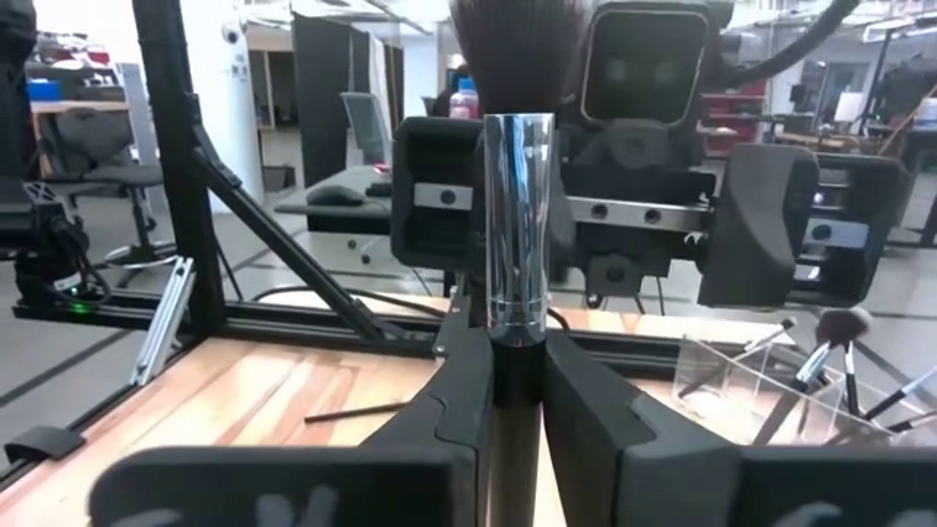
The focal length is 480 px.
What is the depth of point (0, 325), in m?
2.238
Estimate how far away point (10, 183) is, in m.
0.581
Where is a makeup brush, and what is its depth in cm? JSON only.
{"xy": [844, 324], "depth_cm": 41.0}
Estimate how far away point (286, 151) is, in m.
4.869
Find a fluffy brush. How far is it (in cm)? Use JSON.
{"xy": [519, 35], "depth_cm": 8.0}
